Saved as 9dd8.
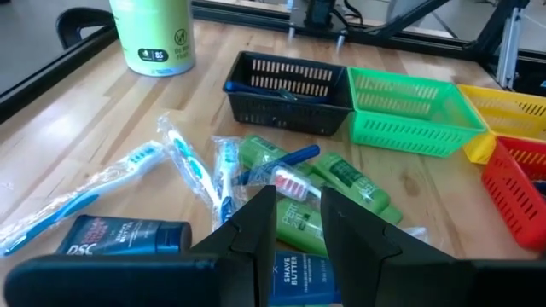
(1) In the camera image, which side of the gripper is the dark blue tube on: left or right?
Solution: left
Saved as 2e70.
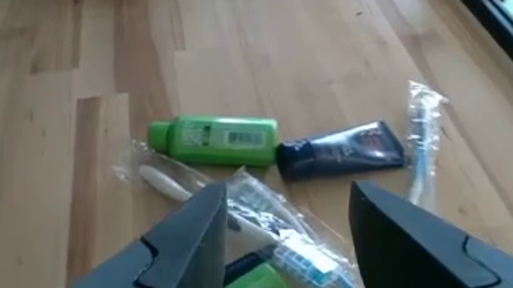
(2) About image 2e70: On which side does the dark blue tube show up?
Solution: right
